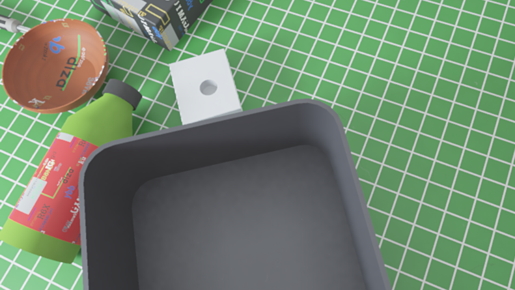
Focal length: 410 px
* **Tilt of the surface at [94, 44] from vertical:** 46°
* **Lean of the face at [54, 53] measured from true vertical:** 57°
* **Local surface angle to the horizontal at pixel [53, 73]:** 0°
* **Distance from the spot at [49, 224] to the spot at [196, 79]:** 16 cm
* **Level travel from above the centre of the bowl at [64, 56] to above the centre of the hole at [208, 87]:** 14 cm
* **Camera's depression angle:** 68°
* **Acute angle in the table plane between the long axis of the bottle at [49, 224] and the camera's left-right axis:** 68°
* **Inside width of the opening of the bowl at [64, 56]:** 9 cm
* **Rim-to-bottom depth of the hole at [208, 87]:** 1 cm
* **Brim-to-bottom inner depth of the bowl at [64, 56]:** 3 cm
